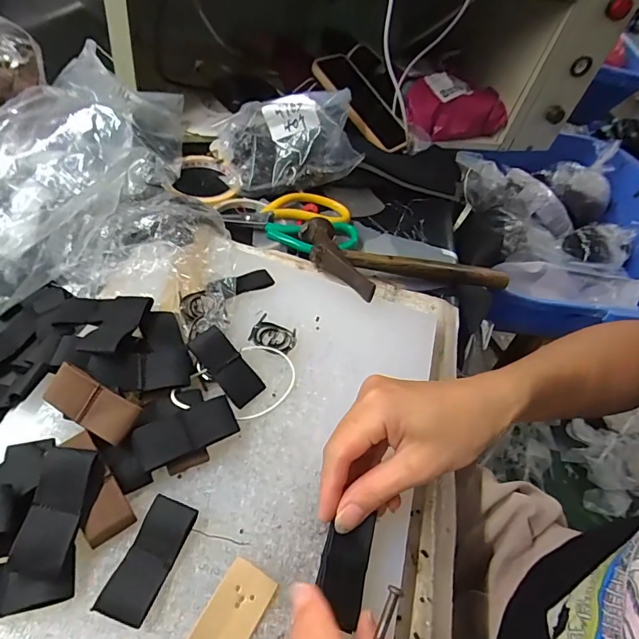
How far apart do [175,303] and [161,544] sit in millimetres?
171

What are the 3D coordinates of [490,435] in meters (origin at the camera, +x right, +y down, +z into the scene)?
(0.099, 0.067, 0.260)

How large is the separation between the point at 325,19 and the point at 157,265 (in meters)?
0.475

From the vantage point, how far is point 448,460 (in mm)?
251

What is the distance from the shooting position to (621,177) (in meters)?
0.995

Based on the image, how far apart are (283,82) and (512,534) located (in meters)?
0.678

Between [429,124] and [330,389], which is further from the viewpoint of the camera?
[429,124]

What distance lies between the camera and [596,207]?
3.290ft

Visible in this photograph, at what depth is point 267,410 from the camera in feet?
1.040

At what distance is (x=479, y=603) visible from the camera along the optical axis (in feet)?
1.230

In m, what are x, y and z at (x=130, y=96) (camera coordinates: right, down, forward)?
(-0.212, -0.250, 0.506)

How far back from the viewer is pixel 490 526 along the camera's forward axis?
41.6cm

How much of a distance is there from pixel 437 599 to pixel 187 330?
24.8 cm

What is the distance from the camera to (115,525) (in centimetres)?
24.7

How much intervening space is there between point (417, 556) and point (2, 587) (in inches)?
9.10

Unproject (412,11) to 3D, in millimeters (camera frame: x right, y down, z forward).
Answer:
(127, -420, 614)

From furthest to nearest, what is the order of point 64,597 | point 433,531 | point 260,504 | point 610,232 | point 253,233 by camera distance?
point 610,232
point 253,233
point 433,531
point 260,504
point 64,597

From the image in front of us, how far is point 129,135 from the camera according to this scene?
1.562 feet

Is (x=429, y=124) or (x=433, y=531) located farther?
(x=429, y=124)

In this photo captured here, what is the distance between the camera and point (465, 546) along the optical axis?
0.410 m

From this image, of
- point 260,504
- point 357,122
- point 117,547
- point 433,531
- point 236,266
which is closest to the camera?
point 117,547

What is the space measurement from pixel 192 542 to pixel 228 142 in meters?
0.446

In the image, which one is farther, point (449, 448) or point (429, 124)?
point (429, 124)
